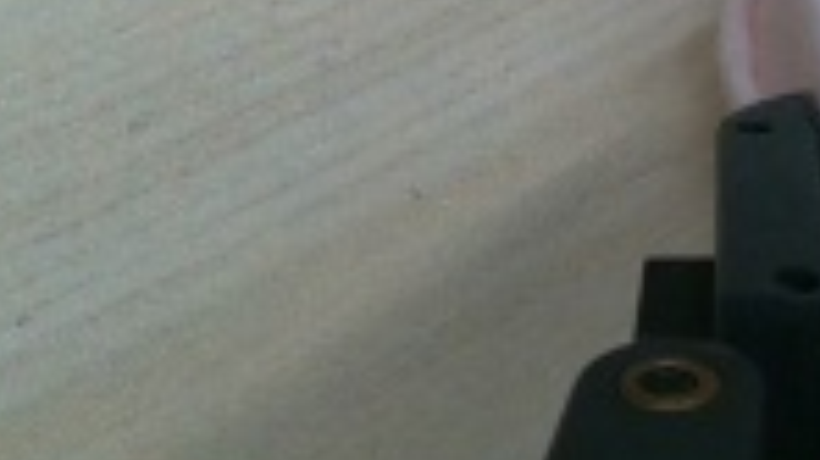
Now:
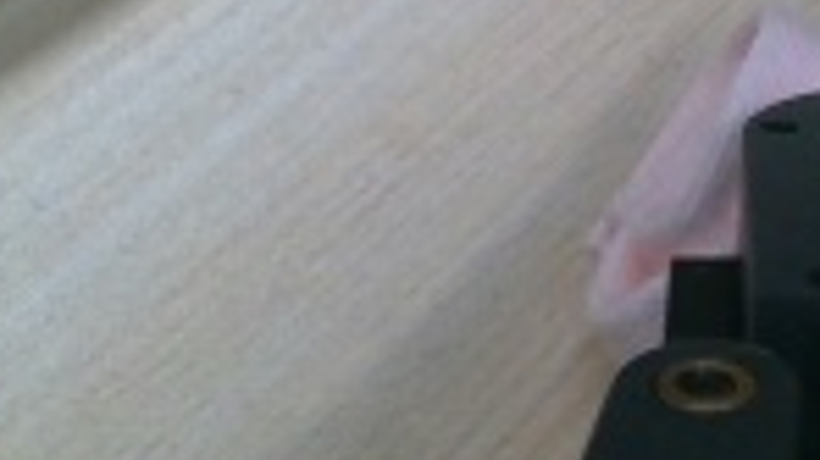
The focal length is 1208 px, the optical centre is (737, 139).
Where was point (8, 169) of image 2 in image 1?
out of view
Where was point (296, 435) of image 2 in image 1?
out of view
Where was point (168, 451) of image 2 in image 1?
out of view
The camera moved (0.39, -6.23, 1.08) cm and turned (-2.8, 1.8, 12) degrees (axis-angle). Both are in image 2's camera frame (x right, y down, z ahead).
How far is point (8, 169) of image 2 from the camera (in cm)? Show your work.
Same point in image 1: out of view, so can't triangulate
Depth by eye ≈ 12.1 cm
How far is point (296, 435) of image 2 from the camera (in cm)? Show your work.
Same point in image 1: out of view, so can't triangulate
Depth by eye ≈ 11.9 cm
